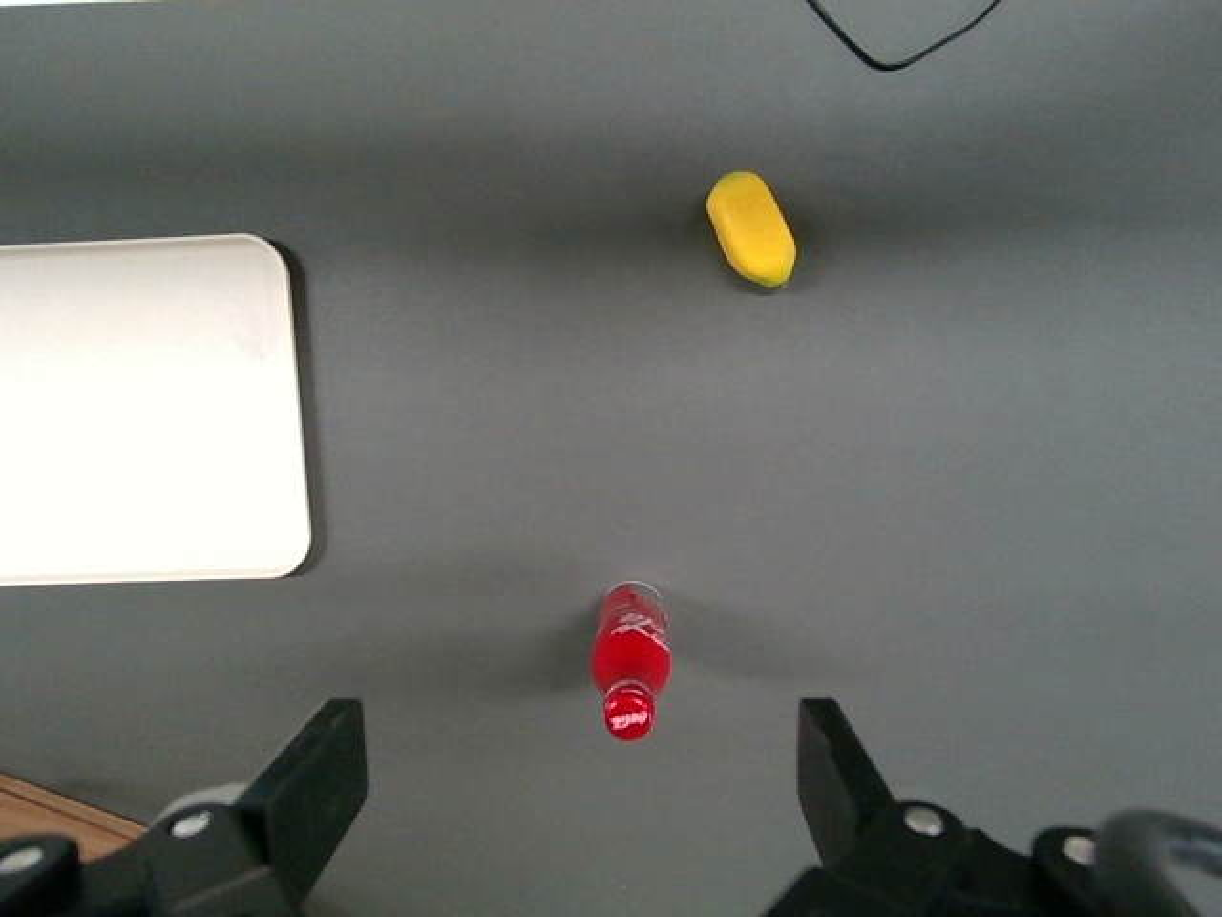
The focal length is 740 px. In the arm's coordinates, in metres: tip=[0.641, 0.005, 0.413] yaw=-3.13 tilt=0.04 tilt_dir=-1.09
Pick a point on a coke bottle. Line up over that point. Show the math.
Coke bottle: pixel (632, 660)
Going straight down, the gripper lands at: (621, 478)
Error right in the image ≈ 0.008 m
Error up in the image ≈ -0.095 m
Image right, in the arm's axes = (cos(yaw), sin(yaw)) = (cos(-3.13), sin(-3.13)) = (-1.000, -0.012)
Image up, in the arm's axes = (-sin(yaw), cos(yaw)) = (0.012, -1.000)
Move = error right · image right + error up · image up = 0.008 · (-1.000, -0.012) + (-0.095) · (0.012, -1.000) = (-0.009, 0.095) m
New position = tip + move = (0.641, 0.005) + (-0.009, 0.095) = (0.632, 0.100) m
Distance to move = √((-0.009)² + 0.095²) = 0.095 m
Already lined up (within 0.02 m)? 0.095 ≥ 0.02, so no
